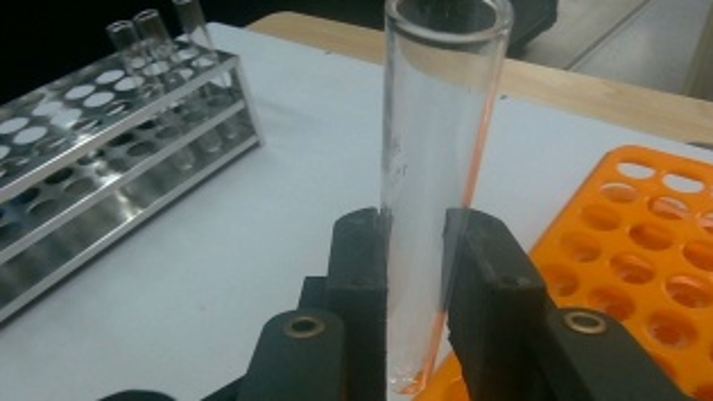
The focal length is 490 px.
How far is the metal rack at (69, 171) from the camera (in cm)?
32.0
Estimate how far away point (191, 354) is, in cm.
25.8
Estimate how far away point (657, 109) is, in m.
0.40
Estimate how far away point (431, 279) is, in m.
0.09
